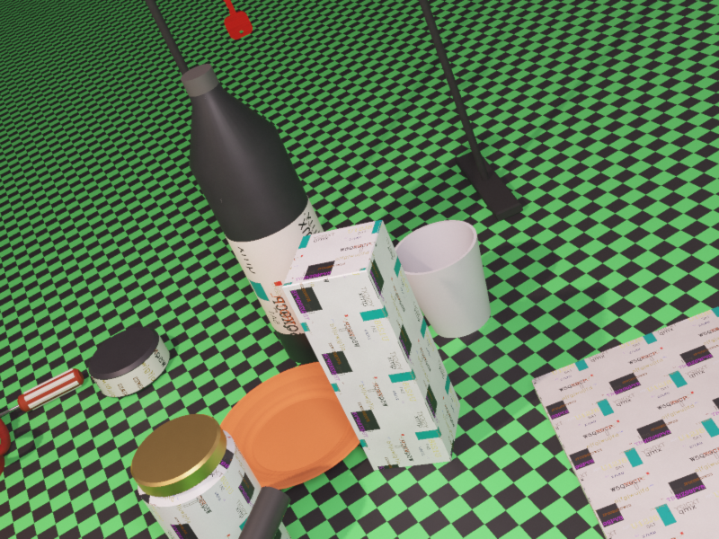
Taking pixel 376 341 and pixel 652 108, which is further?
pixel 652 108

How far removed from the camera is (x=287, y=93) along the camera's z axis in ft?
5.496

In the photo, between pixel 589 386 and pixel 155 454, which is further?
pixel 589 386

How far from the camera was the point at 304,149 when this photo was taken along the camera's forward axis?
1477mm

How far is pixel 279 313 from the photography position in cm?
102.0

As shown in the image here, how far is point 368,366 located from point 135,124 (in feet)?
3.703

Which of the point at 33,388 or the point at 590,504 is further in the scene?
the point at 33,388

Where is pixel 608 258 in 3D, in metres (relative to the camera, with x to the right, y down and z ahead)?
(0.243, -0.011, 1.012)

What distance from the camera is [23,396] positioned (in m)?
1.163

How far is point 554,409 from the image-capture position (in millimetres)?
851

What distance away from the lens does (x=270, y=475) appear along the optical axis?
3.021 feet

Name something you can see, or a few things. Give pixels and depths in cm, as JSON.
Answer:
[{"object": "plate", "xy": [291, 428], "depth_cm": 97.2}, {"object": "box", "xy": [374, 345], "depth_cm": 80.4}]

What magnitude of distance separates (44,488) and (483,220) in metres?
0.541

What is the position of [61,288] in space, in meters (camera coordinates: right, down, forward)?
(-0.401, 0.026, 1.398)

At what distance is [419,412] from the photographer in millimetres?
838

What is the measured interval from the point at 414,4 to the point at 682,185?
851 mm

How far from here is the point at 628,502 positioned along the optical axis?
0.747 m

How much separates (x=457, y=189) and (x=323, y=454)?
0.425 m
